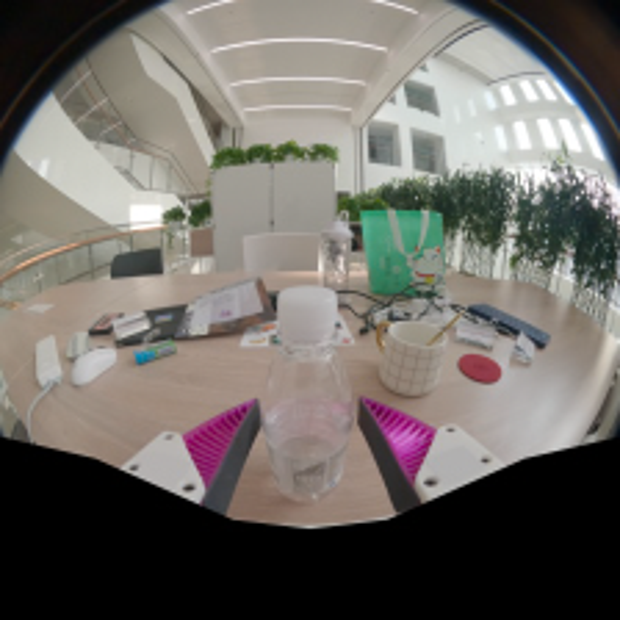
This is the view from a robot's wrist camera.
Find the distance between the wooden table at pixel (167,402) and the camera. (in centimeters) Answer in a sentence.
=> The wooden table at pixel (167,402) sits about 26.1 cm away.
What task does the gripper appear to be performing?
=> The gripper appears to be positioned to grasp or release a clear bottle on the table.
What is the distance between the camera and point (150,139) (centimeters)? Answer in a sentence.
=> That's 314.0 cm.
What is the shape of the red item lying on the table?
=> Flat and round
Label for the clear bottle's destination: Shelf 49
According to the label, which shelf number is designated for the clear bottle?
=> Shelf 49
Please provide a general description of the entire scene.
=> A gripper with pink and dark fingers is positioned around a clear bottle on a cluttered wooden-looking table. Various items, including a mug with a grid pattern, a green bag, cables and papers, are spread across the surface. The setting is a bright, modern interior with white walls and green plants.
